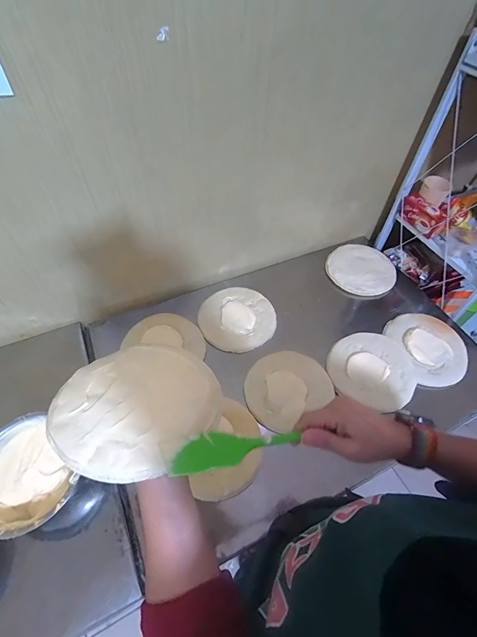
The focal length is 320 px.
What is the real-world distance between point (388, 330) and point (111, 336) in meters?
0.699

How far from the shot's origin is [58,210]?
60.5 cm

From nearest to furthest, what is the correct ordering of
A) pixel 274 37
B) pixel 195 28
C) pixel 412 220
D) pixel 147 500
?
pixel 147 500 < pixel 195 28 < pixel 274 37 < pixel 412 220

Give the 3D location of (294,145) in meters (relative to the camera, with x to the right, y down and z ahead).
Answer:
(0.136, -0.421, 0.782)

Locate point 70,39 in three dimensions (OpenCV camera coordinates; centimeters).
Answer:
(-23.0, -38.0, 43.8)

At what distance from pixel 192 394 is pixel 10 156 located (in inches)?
19.13

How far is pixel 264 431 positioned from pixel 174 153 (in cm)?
58.1

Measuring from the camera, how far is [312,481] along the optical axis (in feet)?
2.254

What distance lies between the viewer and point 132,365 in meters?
0.410

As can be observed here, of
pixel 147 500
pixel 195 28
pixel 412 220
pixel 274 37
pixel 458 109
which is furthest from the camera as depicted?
pixel 412 220

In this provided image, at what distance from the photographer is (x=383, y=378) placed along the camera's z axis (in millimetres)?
737

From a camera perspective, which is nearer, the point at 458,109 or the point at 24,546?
the point at 24,546

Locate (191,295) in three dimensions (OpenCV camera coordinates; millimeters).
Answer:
(-131, -63, 889)

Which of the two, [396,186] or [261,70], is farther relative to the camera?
[396,186]

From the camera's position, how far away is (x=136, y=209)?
664mm

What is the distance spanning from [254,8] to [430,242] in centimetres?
69.7

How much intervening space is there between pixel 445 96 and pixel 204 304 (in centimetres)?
74.9

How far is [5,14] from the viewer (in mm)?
398

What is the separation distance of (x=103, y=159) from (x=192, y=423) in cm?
49.1

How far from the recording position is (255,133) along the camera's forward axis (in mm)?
681

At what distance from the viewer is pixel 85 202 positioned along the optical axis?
61.2 centimetres

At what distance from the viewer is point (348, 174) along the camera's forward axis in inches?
34.73
